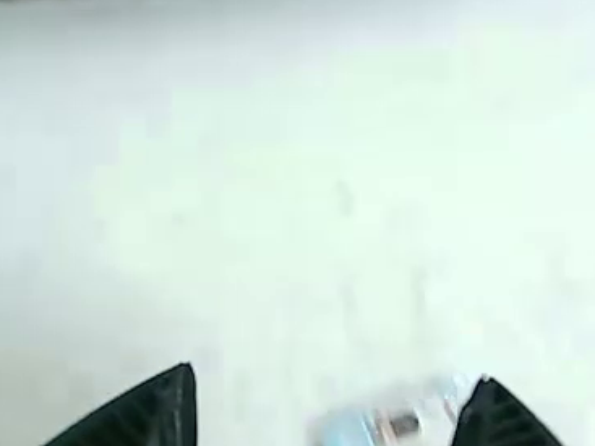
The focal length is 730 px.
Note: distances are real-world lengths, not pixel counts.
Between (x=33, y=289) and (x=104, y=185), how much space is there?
6.3cm

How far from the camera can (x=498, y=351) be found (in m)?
0.30

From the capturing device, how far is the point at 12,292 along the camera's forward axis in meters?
0.34

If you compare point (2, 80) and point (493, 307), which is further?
point (2, 80)

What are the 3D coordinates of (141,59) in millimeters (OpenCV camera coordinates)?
(-86, -90, 403)

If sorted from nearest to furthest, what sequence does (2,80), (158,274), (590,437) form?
(590,437) → (158,274) → (2,80)

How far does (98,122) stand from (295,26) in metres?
0.12

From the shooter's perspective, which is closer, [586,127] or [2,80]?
[586,127]

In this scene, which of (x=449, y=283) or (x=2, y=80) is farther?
(x=2, y=80)

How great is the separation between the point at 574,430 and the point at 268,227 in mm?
152

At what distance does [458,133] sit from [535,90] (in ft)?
0.14

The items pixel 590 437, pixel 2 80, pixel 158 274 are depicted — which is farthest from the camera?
pixel 2 80

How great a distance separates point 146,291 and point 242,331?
0.05m

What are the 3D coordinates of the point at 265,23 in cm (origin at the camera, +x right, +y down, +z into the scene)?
(-1.8, -10.7, 40.1)

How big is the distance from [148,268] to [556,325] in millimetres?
179

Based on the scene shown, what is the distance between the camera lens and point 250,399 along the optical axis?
302 millimetres

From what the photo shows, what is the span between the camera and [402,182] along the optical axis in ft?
1.12

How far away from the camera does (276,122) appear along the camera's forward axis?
368mm

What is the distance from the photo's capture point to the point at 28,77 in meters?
0.41

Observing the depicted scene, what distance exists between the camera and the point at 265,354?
311 millimetres

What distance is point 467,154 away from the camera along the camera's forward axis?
34.2cm

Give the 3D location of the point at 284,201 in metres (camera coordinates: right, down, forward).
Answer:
(-0.006, -0.010, 0.345)

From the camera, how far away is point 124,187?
36.4cm
